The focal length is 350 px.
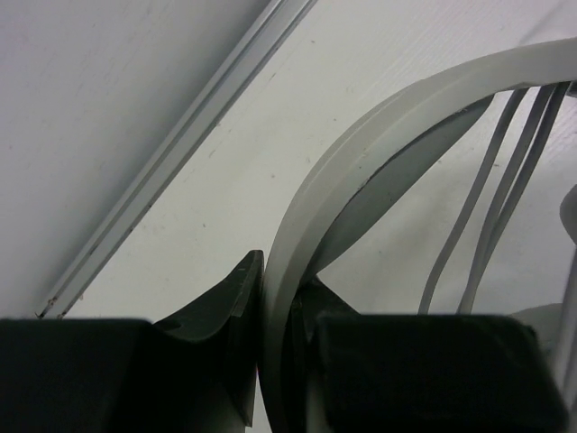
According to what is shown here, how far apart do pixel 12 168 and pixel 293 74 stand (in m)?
0.32

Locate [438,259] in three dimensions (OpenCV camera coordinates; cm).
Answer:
(14.2, 3.6, 33.6)

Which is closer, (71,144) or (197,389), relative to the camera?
(197,389)

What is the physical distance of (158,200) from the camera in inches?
17.63

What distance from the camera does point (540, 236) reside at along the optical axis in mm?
308

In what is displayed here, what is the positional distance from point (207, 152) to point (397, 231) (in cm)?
23.7

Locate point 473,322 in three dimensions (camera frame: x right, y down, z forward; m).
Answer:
(0.018, 0.010, 0.034)

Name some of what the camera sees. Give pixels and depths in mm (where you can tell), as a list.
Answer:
- thin pale cable (477, 188)
- curved headband (343, 171): 90 mm

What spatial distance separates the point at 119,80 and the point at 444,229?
14.62 inches

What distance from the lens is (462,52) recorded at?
0.33 metres

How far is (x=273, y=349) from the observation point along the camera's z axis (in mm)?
99

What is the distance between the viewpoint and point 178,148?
1.498 ft

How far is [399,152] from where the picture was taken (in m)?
0.09

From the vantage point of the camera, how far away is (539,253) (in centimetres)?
30.8

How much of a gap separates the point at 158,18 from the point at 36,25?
0.11 m

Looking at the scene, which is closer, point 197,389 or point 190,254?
point 197,389

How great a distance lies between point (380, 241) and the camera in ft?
1.17

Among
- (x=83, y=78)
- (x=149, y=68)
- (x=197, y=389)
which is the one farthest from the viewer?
(x=149, y=68)
